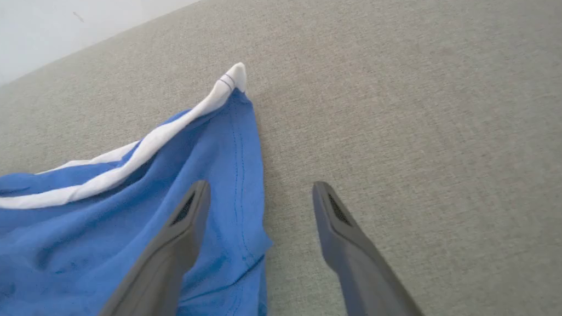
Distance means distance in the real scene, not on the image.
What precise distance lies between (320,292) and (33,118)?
34.1cm

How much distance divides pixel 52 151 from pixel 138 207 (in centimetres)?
14.7

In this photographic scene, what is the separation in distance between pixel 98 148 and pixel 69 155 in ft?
0.10

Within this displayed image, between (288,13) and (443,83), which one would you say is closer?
(443,83)

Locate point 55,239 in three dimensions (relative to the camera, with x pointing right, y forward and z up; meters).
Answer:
(-0.141, 0.156, -0.051)

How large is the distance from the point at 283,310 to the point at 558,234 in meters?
0.15

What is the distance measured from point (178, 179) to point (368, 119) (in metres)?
0.13

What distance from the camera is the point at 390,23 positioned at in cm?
24.1

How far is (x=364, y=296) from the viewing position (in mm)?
68

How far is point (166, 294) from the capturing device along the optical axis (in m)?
0.07

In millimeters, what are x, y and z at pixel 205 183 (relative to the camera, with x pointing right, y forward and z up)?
(-28, 100, -9)

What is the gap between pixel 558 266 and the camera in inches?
5.40

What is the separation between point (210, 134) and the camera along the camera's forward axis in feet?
0.59

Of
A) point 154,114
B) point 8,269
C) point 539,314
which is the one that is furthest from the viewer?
point 154,114

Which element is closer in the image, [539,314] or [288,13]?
[539,314]

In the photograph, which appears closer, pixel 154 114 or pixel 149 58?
pixel 154 114

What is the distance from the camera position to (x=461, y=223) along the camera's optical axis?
0.506ft

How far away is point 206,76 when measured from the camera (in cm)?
24.5

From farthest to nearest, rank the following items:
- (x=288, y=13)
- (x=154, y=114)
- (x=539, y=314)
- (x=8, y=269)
(x=288, y=13) > (x=154, y=114) > (x=8, y=269) > (x=539, y=314)

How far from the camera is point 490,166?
16.5 centimetres

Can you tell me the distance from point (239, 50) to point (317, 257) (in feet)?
0.65

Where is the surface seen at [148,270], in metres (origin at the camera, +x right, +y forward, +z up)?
(-0.034, 0.067, -0.029)

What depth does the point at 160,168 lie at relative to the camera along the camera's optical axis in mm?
168
